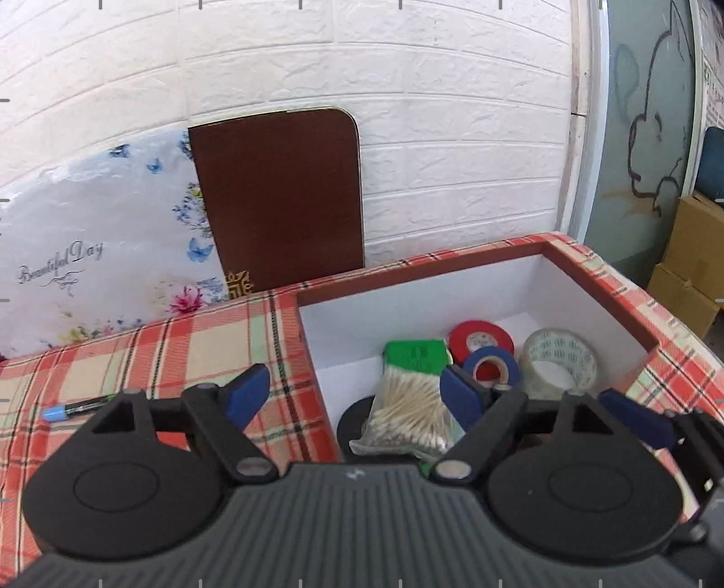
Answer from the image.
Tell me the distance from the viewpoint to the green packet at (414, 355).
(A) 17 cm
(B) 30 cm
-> (B)
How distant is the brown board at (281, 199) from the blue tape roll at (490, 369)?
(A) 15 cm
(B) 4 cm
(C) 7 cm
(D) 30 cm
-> (D)
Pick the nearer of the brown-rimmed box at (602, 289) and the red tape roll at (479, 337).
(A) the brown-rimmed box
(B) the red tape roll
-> (A)
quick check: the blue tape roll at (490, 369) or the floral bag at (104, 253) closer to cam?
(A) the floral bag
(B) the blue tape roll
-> (B)
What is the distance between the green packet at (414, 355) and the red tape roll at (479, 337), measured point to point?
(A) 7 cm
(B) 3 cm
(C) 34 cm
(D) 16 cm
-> (A)
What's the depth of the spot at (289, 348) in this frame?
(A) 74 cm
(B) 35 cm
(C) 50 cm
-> (B)
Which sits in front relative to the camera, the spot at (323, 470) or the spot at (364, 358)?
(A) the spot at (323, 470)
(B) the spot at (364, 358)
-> (A)
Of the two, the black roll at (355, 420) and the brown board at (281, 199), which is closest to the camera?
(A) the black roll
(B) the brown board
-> (A)
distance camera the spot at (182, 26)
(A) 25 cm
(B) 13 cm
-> (A)
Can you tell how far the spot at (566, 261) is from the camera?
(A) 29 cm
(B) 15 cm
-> (A)
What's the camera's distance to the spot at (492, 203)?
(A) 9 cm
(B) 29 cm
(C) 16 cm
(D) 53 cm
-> (D)
